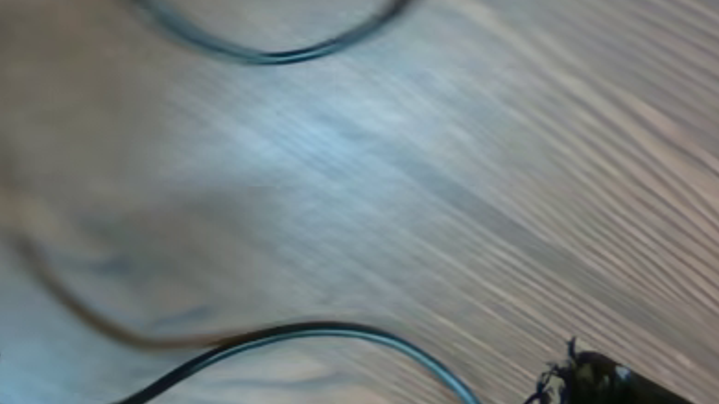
Is the surface at (212, 192) more in the foreground than the surface at (695, 216)?
yes
Estimate the camera's range to the surface at (284, 19). In centimetres, please. A rough figure will do.
22 cm
Need depth of the surface at (509, 106) from the camera. In centimetres, please. A rough figure will do.
26 cm
What depth would a depth sensor at the camera report for the surface at (306, 224)? In centimetres, please. A rough figure will do.
24 cm
